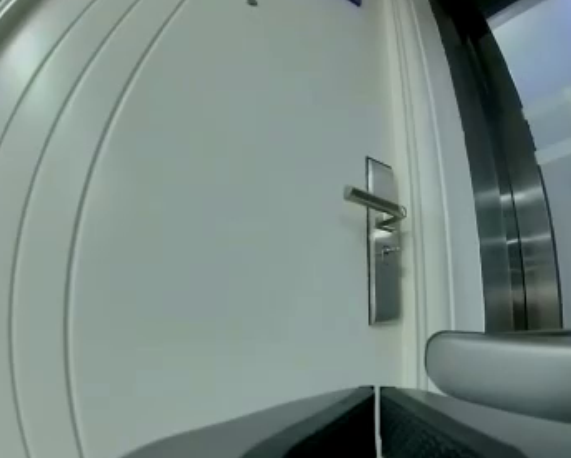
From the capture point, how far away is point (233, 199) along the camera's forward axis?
377 mm

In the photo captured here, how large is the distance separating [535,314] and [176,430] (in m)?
0.859

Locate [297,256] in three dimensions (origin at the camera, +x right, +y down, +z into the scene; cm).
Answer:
(1.8, 4.1, 38.8)

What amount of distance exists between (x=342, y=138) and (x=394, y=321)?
1.233ft

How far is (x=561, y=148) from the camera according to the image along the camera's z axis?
45.2cm

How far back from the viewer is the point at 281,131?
1.438 feet

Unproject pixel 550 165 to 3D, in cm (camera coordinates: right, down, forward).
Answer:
(77.7, -24.0, 48.3)

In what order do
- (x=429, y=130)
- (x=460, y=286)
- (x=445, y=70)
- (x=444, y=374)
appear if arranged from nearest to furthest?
(x=444, y=374) → (x=460, y=286) → (x=429, y=130) → (x=445, y=70)

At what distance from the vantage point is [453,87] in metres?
0.774

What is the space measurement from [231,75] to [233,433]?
1.632 feet

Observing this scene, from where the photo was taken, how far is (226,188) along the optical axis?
0.378 metres

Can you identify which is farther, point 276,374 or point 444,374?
point 276,374

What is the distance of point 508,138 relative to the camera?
2.081 ft

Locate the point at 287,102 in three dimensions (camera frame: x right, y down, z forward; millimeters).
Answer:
(-5, -235, 462)

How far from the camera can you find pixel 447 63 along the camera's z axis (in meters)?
0.820

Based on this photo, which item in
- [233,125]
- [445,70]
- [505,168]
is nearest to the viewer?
[233,125]

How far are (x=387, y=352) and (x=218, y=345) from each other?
0.949 feet

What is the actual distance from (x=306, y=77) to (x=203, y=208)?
346mm

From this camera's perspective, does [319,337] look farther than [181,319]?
Yes

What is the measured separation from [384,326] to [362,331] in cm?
5.1

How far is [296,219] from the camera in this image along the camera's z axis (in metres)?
0.404

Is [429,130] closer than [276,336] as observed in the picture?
No

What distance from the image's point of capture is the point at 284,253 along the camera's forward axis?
1.252 feet
